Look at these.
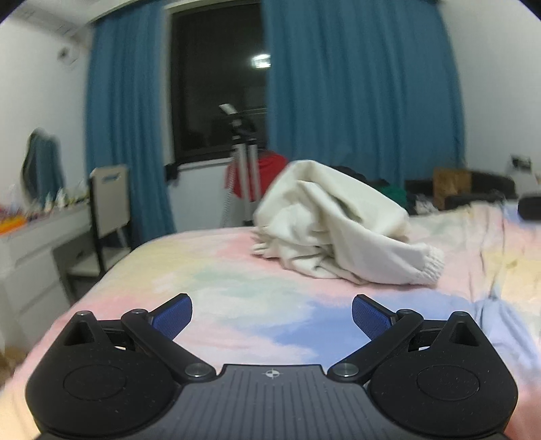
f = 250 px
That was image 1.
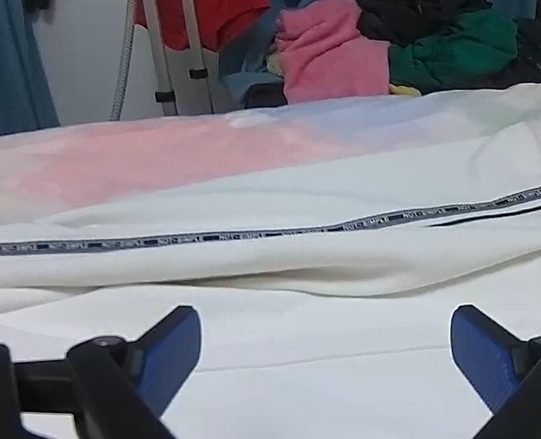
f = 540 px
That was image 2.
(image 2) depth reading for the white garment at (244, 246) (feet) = 1.5
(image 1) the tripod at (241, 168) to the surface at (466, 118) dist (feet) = 6.1
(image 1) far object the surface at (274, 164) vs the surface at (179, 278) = surface at (274, 164)
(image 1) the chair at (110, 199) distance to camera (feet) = 3.9
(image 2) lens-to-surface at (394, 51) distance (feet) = 4.4
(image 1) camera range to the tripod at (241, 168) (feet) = 4.1
